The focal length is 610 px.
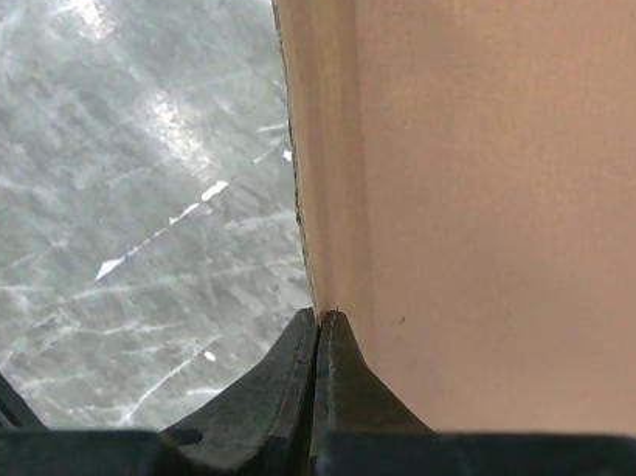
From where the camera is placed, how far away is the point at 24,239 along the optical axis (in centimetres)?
40.5

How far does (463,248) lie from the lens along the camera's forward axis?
0.205 meters

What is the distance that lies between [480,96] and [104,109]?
270 mm

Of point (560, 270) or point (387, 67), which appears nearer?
point (387, 67)

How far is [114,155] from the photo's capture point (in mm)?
385

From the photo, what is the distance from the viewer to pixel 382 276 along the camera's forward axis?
0.645 feet

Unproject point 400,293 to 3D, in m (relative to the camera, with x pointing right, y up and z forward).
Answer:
(0.028, -0.019, 0.204)

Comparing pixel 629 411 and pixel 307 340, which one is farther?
pixel 629 411

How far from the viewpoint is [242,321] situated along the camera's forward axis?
0.397m

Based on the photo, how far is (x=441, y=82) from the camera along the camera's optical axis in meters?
0.174

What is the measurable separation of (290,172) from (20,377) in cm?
24.0

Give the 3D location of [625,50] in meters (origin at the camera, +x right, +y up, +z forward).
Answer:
(0.098, 0.060, 0.190)

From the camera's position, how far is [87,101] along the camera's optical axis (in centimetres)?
38.0

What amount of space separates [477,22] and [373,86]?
0.035 m

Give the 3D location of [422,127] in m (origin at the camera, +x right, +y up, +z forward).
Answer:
(0.031, 0.032, 0.179)

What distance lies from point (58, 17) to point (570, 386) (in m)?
0.349

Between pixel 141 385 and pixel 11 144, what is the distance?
177mm

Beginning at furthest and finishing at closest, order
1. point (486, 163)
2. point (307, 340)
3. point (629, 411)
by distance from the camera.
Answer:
point (629, 411) → point (486, 163) → point (307, 340)

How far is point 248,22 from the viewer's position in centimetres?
35.8

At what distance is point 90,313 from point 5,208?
0.286 ft

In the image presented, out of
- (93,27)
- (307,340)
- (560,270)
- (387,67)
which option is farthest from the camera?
(93,27)

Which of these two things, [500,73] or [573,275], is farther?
[573,275]

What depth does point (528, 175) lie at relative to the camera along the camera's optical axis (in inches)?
7.88
